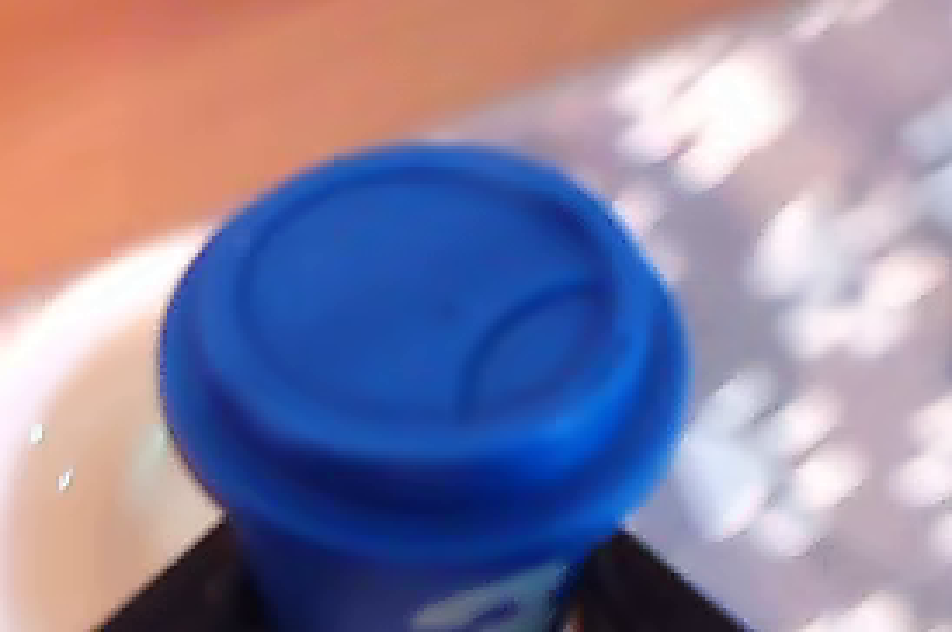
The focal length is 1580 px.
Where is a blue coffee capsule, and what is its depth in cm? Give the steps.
Location: (425, 439)
Opposite edges: (237, 530), (682, 326)
Apparent size = sqrt((682 - 237)**2 + (530 - 326)**2) = 490 px
Real size ~ 3.0 cm
Distance = focal length * real size / apparent size = 1580 * 3.0 / 490 = 9.7 cm
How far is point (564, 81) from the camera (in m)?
0.331
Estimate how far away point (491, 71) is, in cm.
33.2
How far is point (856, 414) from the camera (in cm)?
30.9
